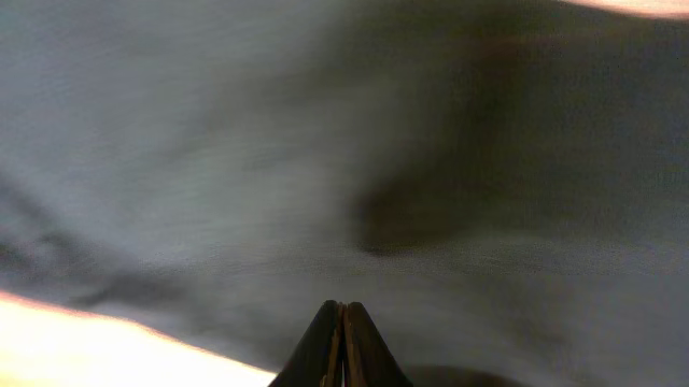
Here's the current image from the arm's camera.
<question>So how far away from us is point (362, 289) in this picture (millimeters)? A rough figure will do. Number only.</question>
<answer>139</answer>
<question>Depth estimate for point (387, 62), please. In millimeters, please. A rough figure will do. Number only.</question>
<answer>105</answer>
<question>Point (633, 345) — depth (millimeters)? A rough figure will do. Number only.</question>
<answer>123</answer>
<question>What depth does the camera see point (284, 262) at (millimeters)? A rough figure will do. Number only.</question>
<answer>142</answer>
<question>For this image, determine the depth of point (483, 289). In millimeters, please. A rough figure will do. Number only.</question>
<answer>127</answer>
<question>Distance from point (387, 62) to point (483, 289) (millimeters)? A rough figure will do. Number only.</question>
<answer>87</answer>
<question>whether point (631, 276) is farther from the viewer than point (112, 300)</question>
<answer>nope</answer>
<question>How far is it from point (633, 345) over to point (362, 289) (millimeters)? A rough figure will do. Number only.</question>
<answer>98</answer>
